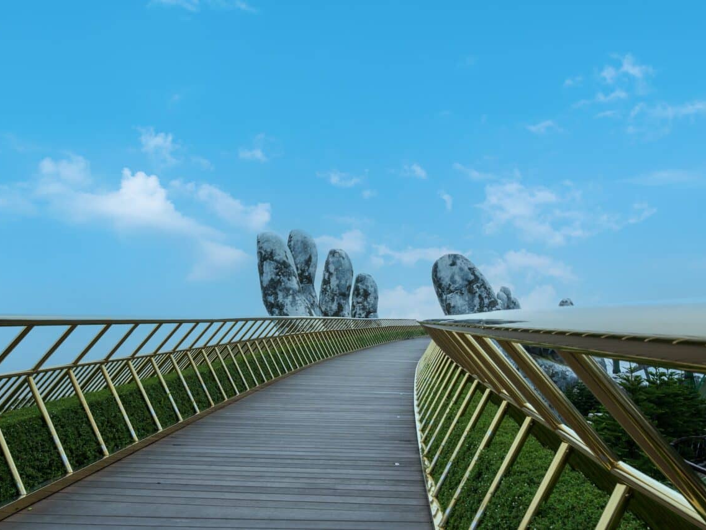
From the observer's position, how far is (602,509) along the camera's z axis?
266cm

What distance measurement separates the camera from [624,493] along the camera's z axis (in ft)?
7.51

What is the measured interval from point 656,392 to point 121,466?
530 cm

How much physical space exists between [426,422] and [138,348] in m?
3.86

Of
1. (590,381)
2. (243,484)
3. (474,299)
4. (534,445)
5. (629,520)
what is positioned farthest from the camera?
(474,299)

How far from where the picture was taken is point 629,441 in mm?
6852

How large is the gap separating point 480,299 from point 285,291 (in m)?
11.4

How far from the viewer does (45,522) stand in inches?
180

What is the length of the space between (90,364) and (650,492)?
6319 mm

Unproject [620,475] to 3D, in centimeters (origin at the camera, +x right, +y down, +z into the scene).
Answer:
(102, 81, 236)

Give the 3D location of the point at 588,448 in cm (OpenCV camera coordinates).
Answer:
(100, 78, 261)

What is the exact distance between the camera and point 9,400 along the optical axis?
6542 millimetres

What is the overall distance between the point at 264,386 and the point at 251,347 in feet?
4.04

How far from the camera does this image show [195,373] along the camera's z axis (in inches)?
403

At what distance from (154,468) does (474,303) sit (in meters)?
29.5

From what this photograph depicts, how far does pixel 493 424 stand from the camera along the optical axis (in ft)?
13.3

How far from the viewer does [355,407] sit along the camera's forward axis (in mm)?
10062

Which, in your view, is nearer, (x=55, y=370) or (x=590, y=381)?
(x=590, y=381)

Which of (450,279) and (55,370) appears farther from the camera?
(450,279)

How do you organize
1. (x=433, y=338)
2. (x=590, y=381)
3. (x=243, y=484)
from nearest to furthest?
(x=590, y=381), (x=243, y=484), (x=433, y=338)

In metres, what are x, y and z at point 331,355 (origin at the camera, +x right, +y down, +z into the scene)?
(-0.72, 3.11, 21.10)

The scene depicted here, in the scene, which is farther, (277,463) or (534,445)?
(277,463)

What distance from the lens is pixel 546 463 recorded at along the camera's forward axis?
3.48m
